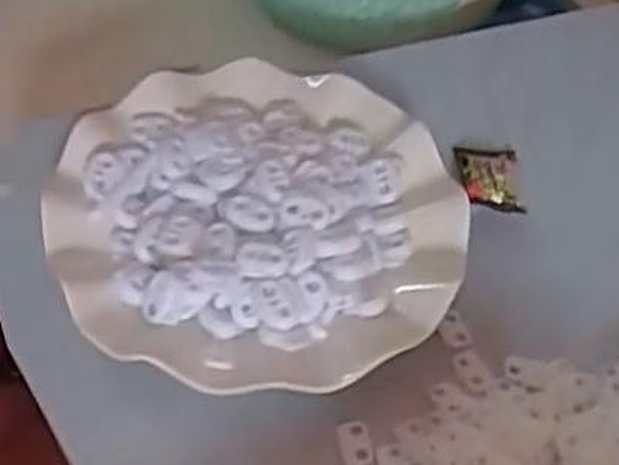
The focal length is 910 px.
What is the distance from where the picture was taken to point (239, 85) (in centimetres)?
45.0

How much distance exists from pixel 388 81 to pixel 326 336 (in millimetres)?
194

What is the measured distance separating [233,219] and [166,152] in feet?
0.168

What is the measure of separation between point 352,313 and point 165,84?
14.7cm

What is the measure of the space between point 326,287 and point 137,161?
107 mm

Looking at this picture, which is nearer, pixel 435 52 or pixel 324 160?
pixel 324 160

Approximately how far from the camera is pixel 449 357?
15.08 inches

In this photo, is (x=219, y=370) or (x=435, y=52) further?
(x=435, y=52)

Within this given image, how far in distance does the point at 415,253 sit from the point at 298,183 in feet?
0.195

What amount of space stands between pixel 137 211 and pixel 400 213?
11.7cm

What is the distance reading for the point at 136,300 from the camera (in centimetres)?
36.7

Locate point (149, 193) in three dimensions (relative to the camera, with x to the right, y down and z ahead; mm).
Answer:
(-71, -17, 404)

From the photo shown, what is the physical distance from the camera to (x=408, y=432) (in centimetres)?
36.0

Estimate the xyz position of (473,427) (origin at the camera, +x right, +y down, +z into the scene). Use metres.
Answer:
(0.064, 0.076, 0.361)

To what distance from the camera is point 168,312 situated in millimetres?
364

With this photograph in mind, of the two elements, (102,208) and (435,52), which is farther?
(435,52)

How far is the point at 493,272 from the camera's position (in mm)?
415

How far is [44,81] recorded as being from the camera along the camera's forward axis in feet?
2.064

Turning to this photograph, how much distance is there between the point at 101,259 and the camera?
0.381m

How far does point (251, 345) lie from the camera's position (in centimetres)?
36.3

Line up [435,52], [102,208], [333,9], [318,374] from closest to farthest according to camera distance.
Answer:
[318,374], [102,208], [435,52], [333,9]

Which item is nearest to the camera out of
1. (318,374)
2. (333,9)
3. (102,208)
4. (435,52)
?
(318,374)

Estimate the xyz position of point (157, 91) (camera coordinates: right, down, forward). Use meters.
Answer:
(-0.072, -0.067, 0.429)
